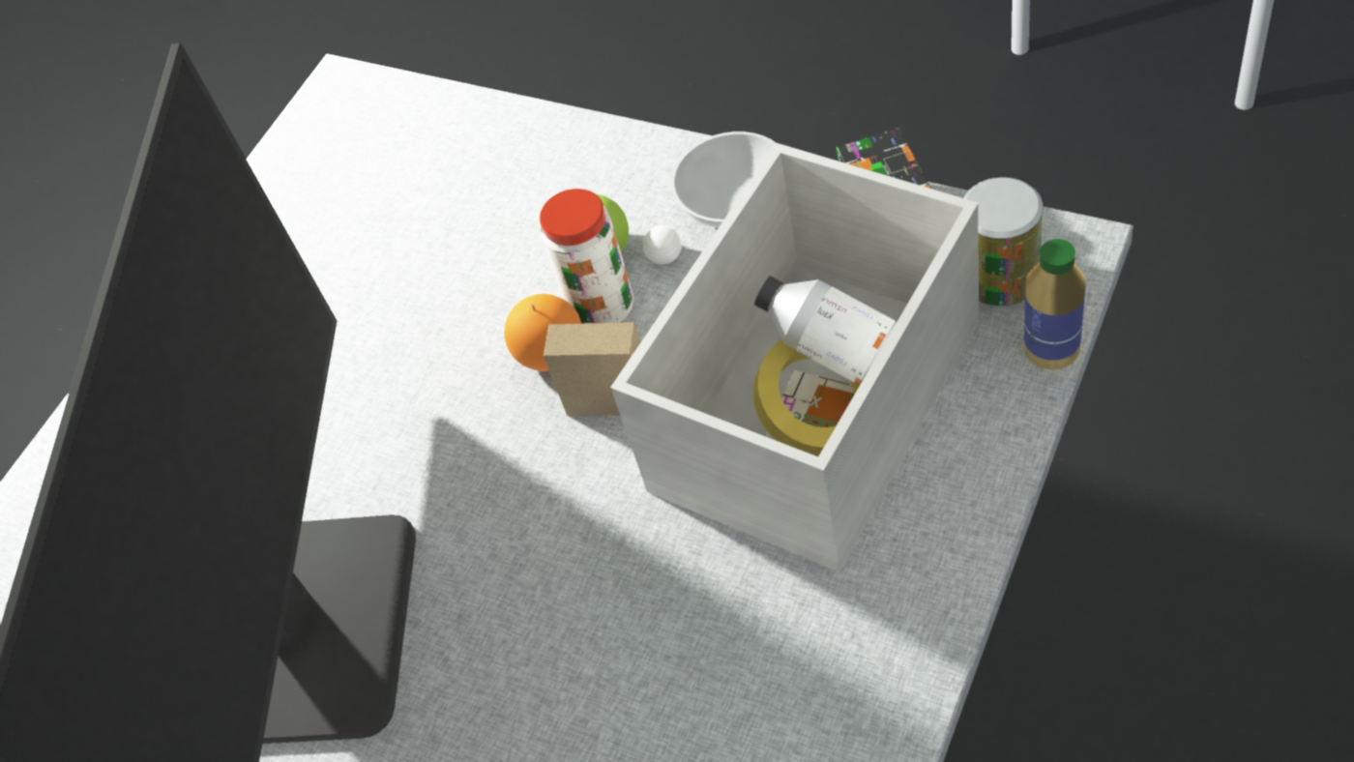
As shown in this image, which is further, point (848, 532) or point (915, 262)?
point (915, 262)

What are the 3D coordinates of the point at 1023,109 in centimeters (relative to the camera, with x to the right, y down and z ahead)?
(57.4, -44.9, 253.0)

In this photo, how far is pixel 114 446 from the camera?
1.053 meters

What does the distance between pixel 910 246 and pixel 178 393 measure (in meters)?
0.663

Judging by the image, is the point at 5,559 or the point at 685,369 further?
the point at 5,559

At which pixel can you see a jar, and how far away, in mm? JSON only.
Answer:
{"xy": [586, 256], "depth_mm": 1443}

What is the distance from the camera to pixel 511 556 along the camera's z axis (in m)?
1.404

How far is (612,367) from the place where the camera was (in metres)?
1.411

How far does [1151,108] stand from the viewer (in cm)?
248.6

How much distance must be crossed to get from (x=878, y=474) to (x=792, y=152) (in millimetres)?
307

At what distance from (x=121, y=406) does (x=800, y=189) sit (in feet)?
2.150

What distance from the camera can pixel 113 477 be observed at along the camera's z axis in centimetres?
104.8

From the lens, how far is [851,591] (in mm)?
1327

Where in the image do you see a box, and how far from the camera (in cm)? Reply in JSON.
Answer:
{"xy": [589, 364], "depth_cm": 140.9}

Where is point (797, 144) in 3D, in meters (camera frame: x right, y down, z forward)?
(0.202, -0.397, 2.568)

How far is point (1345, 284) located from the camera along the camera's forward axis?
222.8 cm

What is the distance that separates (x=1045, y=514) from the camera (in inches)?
82.38

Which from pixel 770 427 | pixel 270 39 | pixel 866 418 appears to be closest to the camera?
pixel 866 418

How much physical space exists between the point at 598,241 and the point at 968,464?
400mm
